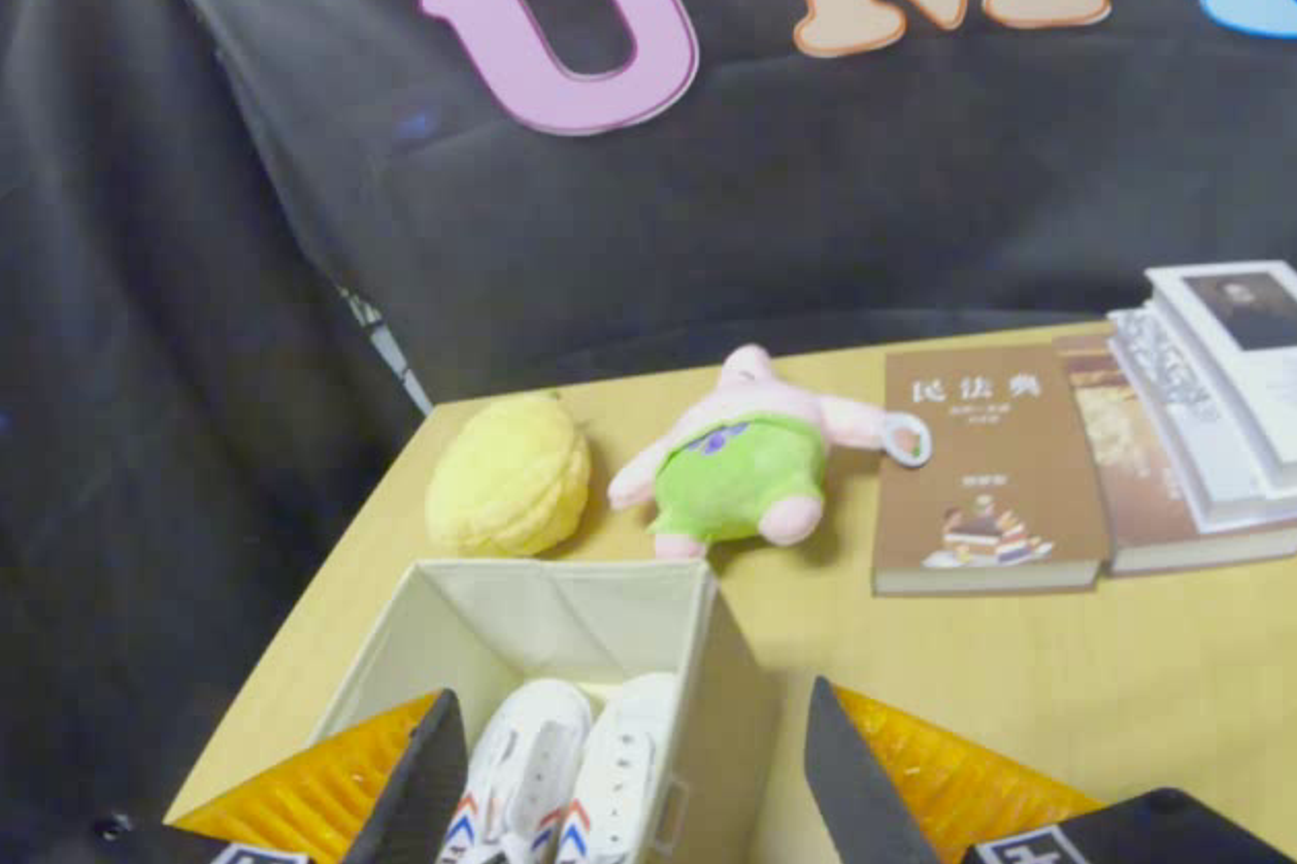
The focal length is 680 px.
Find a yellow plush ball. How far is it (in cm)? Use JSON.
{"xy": [508, 481], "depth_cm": 57.4}
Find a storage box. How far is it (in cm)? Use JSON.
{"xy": [623, 667], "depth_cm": 41.4}
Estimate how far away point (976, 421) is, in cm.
51.0
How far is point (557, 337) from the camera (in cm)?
92.8
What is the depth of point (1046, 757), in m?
0.31
